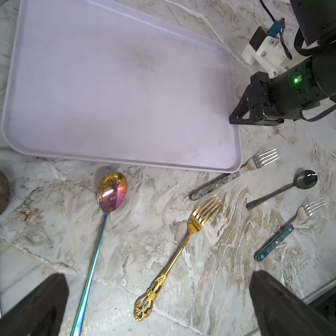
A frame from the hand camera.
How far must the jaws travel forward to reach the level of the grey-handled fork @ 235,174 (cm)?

Approximately 26 cm

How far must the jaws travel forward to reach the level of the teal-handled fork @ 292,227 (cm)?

Approximately 24 cm

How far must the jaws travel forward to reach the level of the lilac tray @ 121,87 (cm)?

Approximately 27 cm

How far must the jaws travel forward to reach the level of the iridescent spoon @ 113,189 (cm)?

Approximately 15 cm

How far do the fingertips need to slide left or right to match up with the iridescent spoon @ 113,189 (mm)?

63 mm left

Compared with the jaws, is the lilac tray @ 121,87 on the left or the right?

Left

